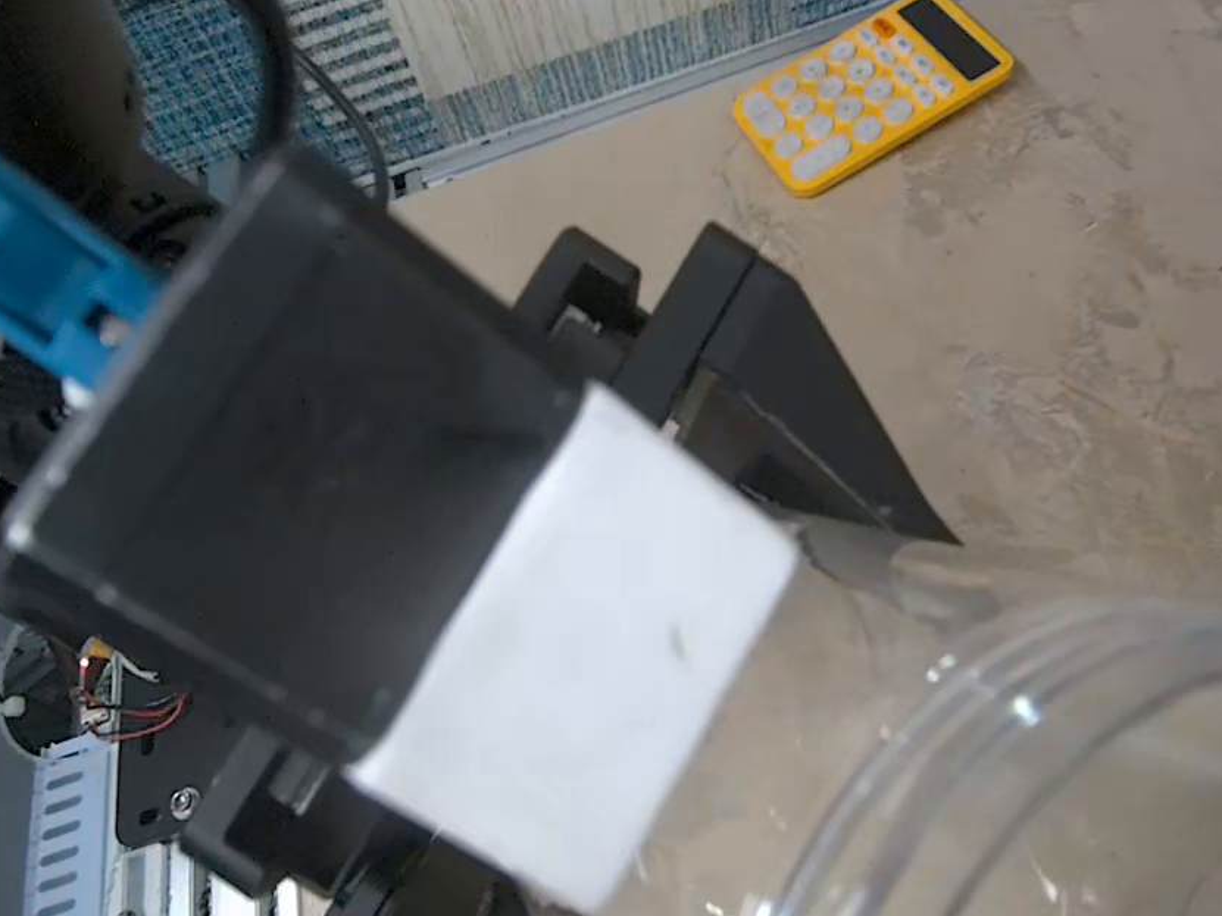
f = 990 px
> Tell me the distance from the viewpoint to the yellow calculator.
22.2 inches
